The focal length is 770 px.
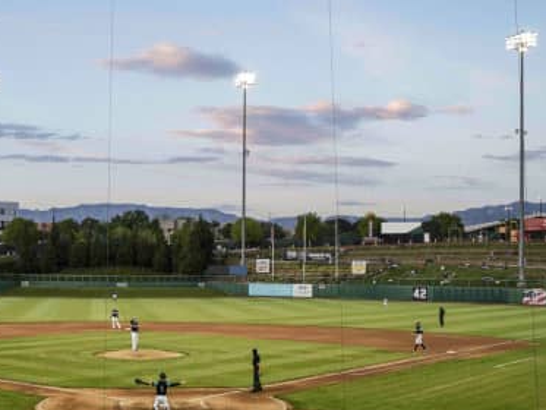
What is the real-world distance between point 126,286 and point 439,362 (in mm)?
41628

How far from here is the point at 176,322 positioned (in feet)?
159

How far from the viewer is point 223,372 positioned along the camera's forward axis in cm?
2895

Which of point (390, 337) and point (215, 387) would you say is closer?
point (215, 387)

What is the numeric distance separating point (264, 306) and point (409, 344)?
22.7m

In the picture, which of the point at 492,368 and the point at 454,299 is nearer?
the point at 492,368

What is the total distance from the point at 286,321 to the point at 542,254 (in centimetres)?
1508

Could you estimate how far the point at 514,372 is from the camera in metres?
29.7

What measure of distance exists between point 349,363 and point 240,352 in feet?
18.8

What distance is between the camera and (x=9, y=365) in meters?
29.3

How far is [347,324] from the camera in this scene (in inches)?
1877

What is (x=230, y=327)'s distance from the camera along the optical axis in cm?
4606

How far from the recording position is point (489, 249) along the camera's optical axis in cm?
5427

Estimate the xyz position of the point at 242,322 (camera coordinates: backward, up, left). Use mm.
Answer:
(-48518, -7469, 1958)

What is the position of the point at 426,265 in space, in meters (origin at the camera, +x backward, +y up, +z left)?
(-64.84, -5.05, -12.28)

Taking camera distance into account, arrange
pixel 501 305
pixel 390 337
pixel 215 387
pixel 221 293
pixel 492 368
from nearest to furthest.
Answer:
pixel 215 387 → pixel 492 368 → pixel 390 337 → pixel 501 305 → pixel 221 293

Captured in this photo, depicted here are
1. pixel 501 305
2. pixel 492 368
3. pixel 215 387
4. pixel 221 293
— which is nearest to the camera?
pixel 215 387

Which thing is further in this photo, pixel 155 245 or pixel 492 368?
pixel 155 245

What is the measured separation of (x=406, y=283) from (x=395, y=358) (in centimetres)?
2906

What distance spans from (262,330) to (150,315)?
11.5m

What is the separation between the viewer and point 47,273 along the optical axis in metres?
71.6

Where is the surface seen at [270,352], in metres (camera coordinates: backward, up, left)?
(-34.87, -6.69, 0.15)

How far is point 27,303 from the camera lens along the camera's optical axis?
57.9m
